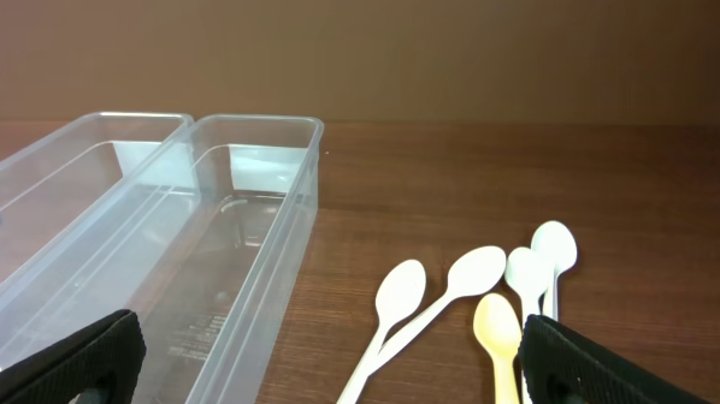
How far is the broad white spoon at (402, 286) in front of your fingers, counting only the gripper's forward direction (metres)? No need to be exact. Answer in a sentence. Along the gripper's pointing direction, the broad white spoon at (402, 286) lies ahead of the fingertips by 0.18 metres.
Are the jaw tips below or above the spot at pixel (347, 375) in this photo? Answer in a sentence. The jaw tips appear above the spot at pixel (347, 375) in the photo.
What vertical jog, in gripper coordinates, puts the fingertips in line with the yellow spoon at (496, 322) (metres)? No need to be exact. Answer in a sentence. The up/down move of the end effector in its own frame that lines it up with the yellow spoon at (496, 322) is 0.13 metres down.
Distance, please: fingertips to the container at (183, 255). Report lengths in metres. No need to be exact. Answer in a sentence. The separation between the fingertips and the container at (183, 255) measures 0.31 metres.
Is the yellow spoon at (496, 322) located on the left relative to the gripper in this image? No
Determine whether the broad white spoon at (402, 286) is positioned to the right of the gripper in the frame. Yes
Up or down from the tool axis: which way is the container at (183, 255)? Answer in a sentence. To aim directly at the container at (183, 255), the end effector must shift, in its own frame, down.
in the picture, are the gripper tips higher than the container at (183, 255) No.
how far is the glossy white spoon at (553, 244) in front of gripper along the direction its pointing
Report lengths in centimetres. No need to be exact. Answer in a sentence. Counting only the direction the gripper points, the glossy white spoon at (553, 244) is ahead of the jaw tips by 22 centimetres.
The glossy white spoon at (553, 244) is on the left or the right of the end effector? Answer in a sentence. To line up with the glossy white spoon at (553, 244), the gripper must shift right.
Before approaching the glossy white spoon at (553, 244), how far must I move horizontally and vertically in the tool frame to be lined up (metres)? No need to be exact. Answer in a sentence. Aligning the claw with the glossy white spoon at (553, 244) in the gripper frame takes 0.20 metres right and 0.12 metres down.
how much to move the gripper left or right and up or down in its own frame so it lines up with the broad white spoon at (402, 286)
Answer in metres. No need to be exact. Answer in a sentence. Aligning the claw with the broad white spoon at (402, 286) in the gripper frame takes 0.06 metres right and 0.13 metres down.
